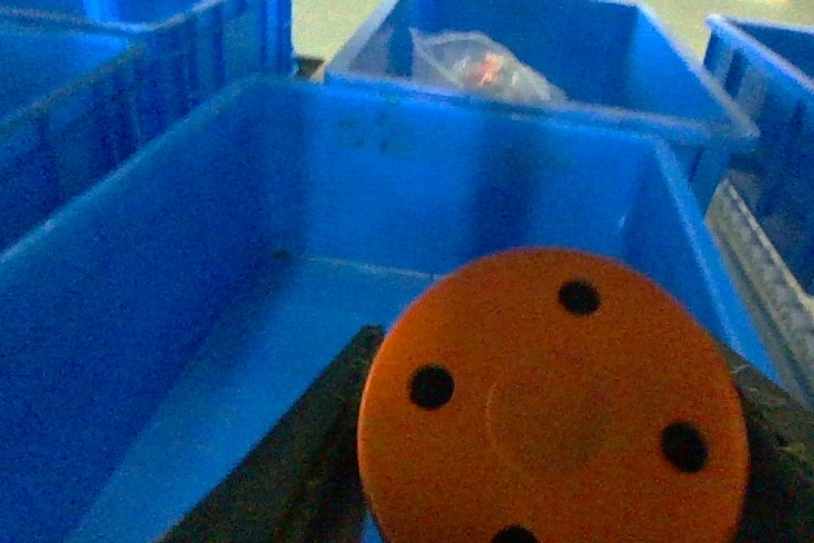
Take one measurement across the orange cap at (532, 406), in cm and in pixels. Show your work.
Physical span ≈ 4.3 cm
Edge pixels: (359, 406), (740, 406)
Apparent span = 740 - 359 = 381 px
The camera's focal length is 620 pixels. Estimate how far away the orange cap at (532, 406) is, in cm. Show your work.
Distance = focal length * physical span / apparent span = 620 * 4.3 / 381 = 7.0 cm
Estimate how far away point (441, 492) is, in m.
0.065
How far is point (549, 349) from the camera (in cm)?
7.0
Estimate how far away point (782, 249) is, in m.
0.643
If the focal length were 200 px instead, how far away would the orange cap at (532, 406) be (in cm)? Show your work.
Distance = focal length * physical span / apparent span = 200 * 4.3 / 381 = 2.3 cm
